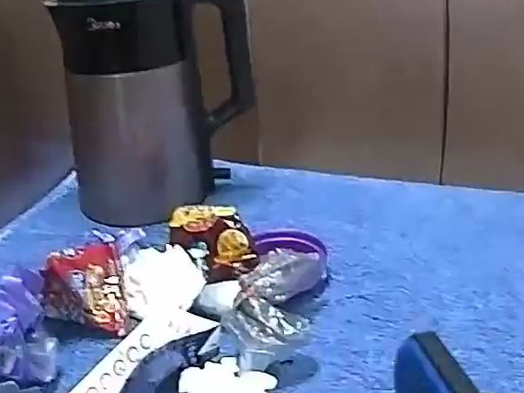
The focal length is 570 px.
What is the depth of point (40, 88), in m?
0.672
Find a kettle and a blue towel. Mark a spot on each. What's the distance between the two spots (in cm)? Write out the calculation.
Kettle: at (147, 104), depth ≈ 55.8 cm
Blue towel: at (432, 260), depth ≈ 47.1 cm
Gap in the image plane ≈ 29.9 cm
Depth gap = 55.8 - 47.1 = 8.7 cm
Distance = sqrt(gap in the image plane^2 + depth gap^2) = sqrt(29.9^2 + 8.7^2) = 31.1 cm
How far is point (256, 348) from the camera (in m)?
0.366
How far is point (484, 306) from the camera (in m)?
0.402
